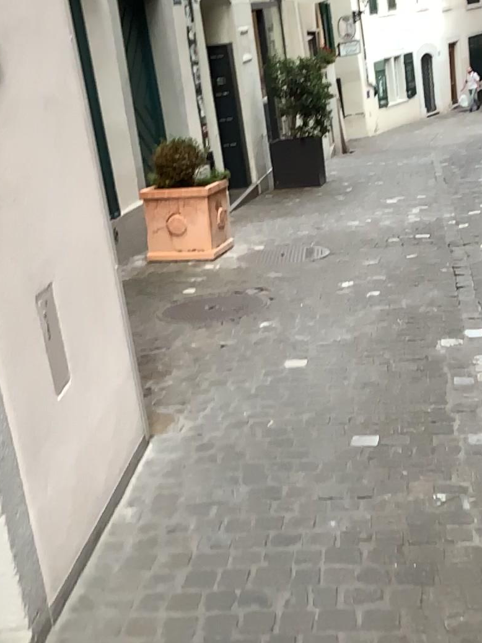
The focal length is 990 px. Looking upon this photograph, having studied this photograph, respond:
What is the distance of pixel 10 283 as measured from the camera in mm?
2657

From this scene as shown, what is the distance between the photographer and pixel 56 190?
312 cm

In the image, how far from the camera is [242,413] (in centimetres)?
408

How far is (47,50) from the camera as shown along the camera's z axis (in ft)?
10.5

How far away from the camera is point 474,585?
264cm

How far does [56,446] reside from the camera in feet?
9.39

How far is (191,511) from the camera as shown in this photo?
3.27m

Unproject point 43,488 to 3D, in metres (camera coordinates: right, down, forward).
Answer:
(-0.54, 0.46, 2.74)

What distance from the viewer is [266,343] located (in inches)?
196

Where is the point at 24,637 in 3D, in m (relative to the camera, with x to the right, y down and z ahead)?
(-0.55, 0.79, 2.53)

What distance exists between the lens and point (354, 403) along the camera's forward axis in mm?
4049

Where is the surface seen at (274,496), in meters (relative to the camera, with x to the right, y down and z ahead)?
(0.11, 0.58, 3.29)
